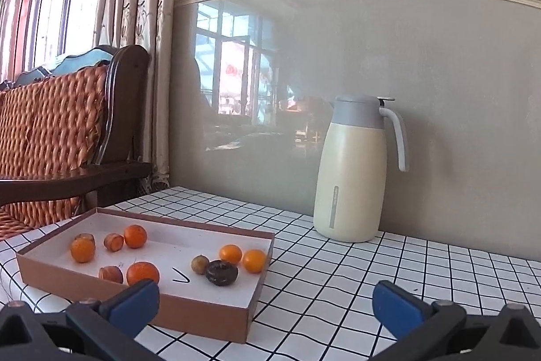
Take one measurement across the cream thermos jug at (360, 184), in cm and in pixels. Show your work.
Real size ≈ 27.8 cm
Endpoints: (353, 243), (373, 96)
Size in the image = √((373 - 353)² + (243 - 96)²) = 148 px
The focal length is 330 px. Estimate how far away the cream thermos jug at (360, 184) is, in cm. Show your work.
Distance = focal length · real size / size in the image = 330 · 27.8 / 148 = 62.0 cm
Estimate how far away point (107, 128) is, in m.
0.82
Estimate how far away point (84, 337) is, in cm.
6.9
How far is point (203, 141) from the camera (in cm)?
91.4
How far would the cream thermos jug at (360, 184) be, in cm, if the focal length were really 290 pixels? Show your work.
Distance = focal length · real size / size in the image = 290 · 27.8 / 148 = 54.5 cm
